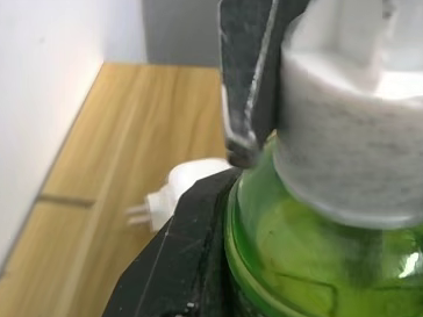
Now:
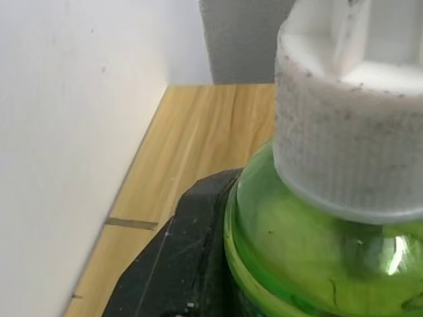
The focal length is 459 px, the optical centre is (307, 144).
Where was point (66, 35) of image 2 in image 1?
[5, 3]
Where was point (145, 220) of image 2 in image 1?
[81, 197]
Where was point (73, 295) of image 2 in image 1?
[2, 273]
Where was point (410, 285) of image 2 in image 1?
moved
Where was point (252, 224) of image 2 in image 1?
on the gripper
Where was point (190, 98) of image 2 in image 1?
[127, 76]
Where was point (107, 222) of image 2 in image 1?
[39, 199]
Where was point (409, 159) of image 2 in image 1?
moved
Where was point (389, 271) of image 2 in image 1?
moved
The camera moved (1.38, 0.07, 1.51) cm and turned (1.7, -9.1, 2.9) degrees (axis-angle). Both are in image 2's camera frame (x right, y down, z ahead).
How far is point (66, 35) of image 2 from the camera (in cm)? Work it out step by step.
In image 1: (5, 3)
Lens distortion: too large to triangulate
Depth by eye ≈ 32.8 cm
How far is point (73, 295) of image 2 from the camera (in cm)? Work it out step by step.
In image 1: (2, 273)
Lens distortion: too large to triangulate
Depth by eye ≈ 34.0 cm
